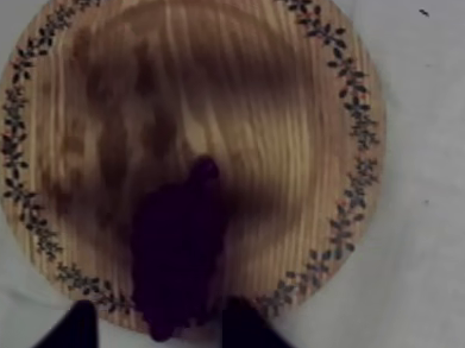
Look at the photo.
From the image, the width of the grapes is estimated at 6.4cm.
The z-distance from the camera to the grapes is 30.3cm.
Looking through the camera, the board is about 32.7cm away.
